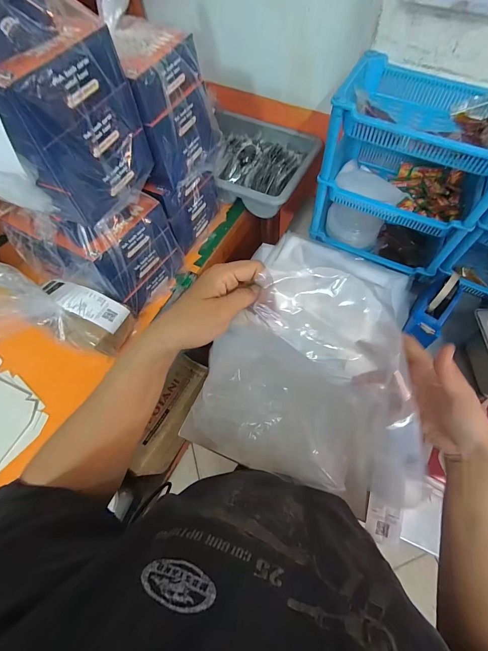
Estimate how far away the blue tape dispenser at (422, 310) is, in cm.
59.3
